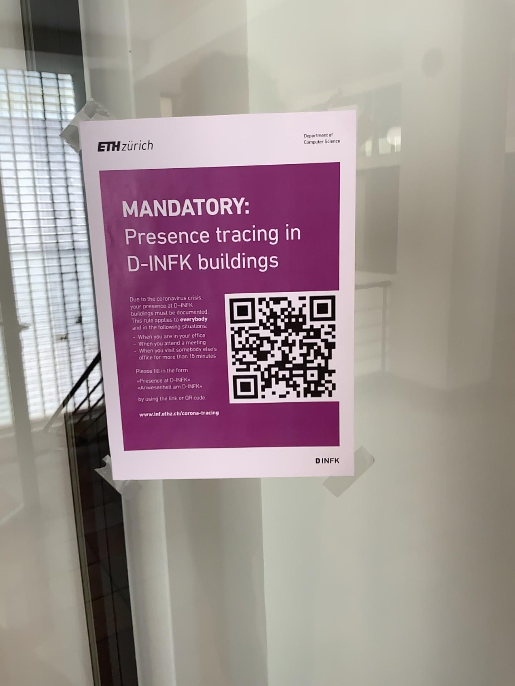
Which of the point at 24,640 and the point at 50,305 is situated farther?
the point at 24,640

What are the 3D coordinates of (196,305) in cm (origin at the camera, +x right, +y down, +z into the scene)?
(-5, -2, 47)

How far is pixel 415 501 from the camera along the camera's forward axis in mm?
1001

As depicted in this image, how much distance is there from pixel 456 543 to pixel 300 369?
0.66 m

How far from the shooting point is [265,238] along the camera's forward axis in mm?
457

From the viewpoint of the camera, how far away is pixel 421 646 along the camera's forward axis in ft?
3.44

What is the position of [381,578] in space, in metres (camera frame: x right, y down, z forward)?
(0.23, 0.45, 1.07)

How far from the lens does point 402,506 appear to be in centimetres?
102

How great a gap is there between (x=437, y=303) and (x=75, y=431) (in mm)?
641

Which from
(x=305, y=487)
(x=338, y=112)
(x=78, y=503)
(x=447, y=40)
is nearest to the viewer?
(x=338, y=112)

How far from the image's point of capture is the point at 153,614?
1042 millimetres

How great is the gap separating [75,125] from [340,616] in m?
1.03

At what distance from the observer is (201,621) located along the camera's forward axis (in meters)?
1.09

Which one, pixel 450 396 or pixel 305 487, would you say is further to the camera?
pixel 305 487

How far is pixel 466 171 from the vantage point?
85 cm

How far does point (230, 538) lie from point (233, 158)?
2.93 ft

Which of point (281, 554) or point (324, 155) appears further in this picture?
point (281, 554)

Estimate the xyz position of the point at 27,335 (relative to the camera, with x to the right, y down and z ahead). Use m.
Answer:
(-0.46, 0.00, 1.14)

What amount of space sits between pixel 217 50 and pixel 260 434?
2.39ft

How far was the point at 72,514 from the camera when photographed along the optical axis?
1.03 m

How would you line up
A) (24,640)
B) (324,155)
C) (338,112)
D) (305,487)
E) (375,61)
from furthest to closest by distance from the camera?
(24,640), (305,487), (375,61), (338,112), (324,155)

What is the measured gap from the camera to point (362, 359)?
101 cm

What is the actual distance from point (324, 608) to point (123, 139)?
3.36 feet
